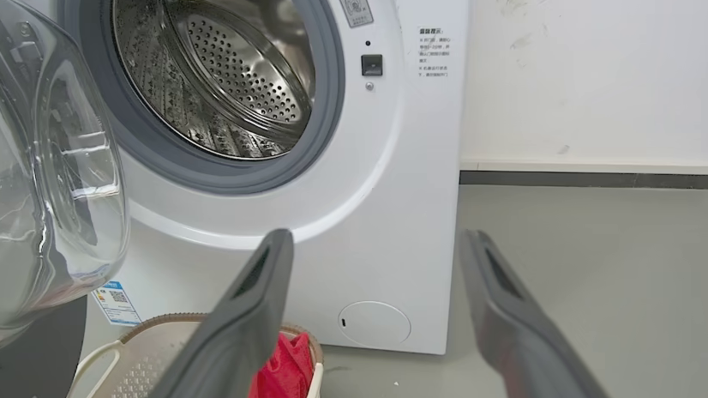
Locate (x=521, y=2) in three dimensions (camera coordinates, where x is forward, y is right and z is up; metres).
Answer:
(0.897, 0.354, 0.418)

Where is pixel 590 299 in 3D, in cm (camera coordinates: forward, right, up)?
(77.0, 44.4, -18.9)

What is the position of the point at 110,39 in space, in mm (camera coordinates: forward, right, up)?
(554, -312, 205)

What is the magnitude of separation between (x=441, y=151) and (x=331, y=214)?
0.173 m

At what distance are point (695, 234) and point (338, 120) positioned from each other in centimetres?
88.7

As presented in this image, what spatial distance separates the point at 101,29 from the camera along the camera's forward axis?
21.06 inches

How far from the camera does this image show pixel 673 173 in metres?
1.016

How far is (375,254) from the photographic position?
57.1 centimetres

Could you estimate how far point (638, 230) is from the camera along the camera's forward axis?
0.927 meters

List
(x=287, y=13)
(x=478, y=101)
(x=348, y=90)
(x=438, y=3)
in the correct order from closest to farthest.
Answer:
(x=438, y=3) → (x=348, y=90) → (x=287, y=13) → (x=478, y=101)

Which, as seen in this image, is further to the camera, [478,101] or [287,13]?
[478,101]

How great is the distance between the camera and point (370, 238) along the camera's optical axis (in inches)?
21.99

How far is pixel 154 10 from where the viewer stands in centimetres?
80.6

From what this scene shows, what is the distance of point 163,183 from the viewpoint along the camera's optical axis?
593mm

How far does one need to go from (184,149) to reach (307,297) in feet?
0.923

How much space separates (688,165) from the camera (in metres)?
1.011

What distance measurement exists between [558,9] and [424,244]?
66.9 centimetres

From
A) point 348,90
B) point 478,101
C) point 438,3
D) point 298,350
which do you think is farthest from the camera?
point 478,101

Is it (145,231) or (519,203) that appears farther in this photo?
(519,203)

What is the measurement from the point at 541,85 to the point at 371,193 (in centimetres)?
66.9

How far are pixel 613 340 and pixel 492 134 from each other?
556 mm

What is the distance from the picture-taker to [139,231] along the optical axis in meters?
0.622

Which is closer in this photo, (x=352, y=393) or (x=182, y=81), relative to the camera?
(x=352, y=393)
